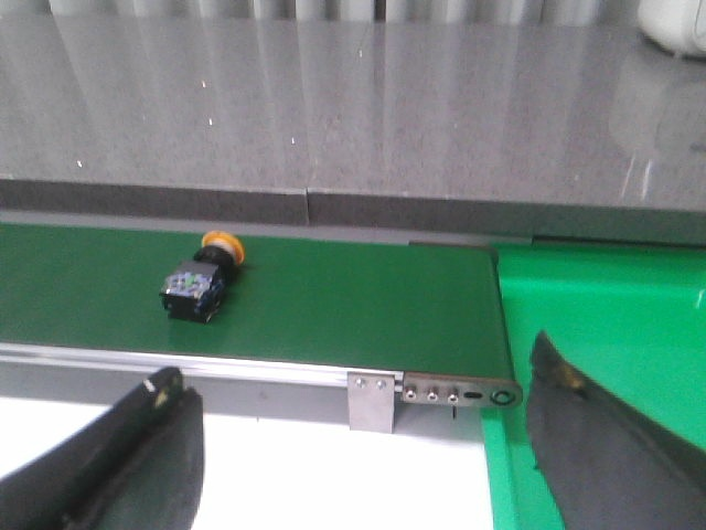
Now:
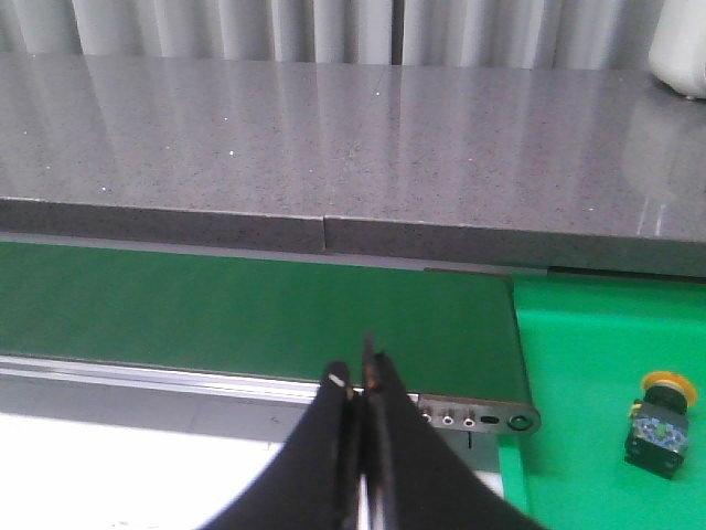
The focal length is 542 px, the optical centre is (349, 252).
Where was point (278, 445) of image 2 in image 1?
[266, 420]
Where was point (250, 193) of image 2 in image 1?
[232, 166]
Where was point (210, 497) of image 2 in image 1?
hidden
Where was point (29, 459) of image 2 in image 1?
[20, 443]
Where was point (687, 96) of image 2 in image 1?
[676, 54]
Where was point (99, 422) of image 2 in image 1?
[89, 403]
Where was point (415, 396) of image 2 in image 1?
[400, 375]
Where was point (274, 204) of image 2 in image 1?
[256, 178]
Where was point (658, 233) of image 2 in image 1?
[642, 201]
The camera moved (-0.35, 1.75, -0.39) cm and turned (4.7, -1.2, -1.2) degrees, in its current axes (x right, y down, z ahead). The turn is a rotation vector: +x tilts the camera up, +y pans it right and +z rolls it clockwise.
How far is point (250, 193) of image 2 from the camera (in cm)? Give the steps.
Match in image 1: (232, 166)
Lens distortion: small
Without the rotation = (232, 166) rotated by (-4.7, 1.2, 1.2) degrees = (246, 209)
Shift in y = 209 - 193 = 16 px
Pixels from centre = 209 - 252 = -43 px
Depth = (focal length * move down - pixels from centre * move ahead) / shift = (542 * 1.75 - (-43) * (-0.39)) / 16 = (948.5 - 16.77) / 16 = 931.73 / 16 = 58.2 cm
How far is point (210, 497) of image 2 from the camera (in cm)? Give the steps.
Match in image 1: hidden, so can't triangulate
Estimated depth ~ 38.9 cm
